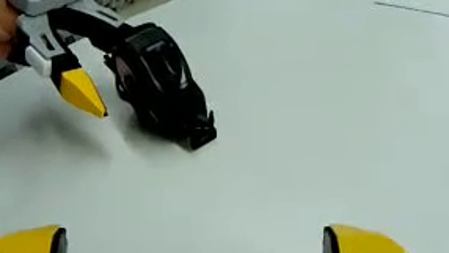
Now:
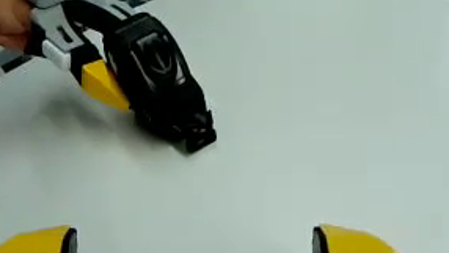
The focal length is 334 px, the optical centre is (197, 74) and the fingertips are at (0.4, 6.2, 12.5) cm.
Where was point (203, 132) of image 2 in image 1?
[206, 129]
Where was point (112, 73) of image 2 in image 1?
[120, 77]
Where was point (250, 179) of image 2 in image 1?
[250, 175]
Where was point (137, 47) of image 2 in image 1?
[146, 54]
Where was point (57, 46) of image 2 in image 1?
[40, 53]
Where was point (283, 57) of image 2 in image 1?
[274, 66]
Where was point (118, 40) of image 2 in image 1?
[127, 46]
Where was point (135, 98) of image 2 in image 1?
[141, 101]
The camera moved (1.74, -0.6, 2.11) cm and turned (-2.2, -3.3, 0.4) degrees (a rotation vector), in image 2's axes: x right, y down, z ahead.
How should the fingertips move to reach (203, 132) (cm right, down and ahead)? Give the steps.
Same point in image 1: (206, 129)
Lens distortion: small
Without the rotation = (206, 129) rotated by (2.2, 3.3, -0.4) degrees = (226, 116)
Parallax in x = 226 - 203 = 23 px
Pixels from centre = 226 - 197 = 29 px
Depth = (focal length * move right - pixels from centre * move ahead) / parallax = (334 * 1.74 - 29 * 2.11) / 23 = (581.16 - 61.19) / 23 = 519.97 / 23 = 22.6 cm
Right of the camera = (x - centre x) * depth / focal length = (203 - 197) * 22.6 / 334 = 0.4 cm
Down from the camera = (y - centre y) * depth / focal length = (132 - 74) * 22.6 / 334 = 3.9 cm
From the fingertips = (right, down, depth) - fingertips = (0.4, 3.9, 22.6) - (0.4, 6.2, 12.5) = (0.0, -2.3, 10.1) cm
If I closed now, would that point be between the fingertips? no
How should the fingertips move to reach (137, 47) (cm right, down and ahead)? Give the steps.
Same point in image 1: (146, 54)
Lens distortion: small
Without the rotation = (146, 54) rotated by (2.2, 3.3, -0.4) degrees = (165, 42)
Parallax in x = 165 - 137 = 28 px
Pixels from centre = 165 - 197 = -32 px
Depth = (focal length * move right - pixels from centre * move ahead) / parallax = (334 * 1.74 - (-32) * 2.11) / 28 = (581.16 - (-67.52)) / 28 = 648.68 / 28 = 23.2 cm
Right of the camera = (x - centre x) * depth / focal length = (137 - 197) * 23.2 / 334 = -4.2 cm
Down from the camera = (y - centre y) * depth / focal length = (47 - 74) * 23.2 / 334 = -1.9 cm
From the fingertips = (right, down, depth) - fingertips = (-4.2, -1.9, 23.2) - (0.4, 6.2, 12.5) = (-4.6, -8.1, 10.7) cm
If I closed now, would that point be between the fingertips? no
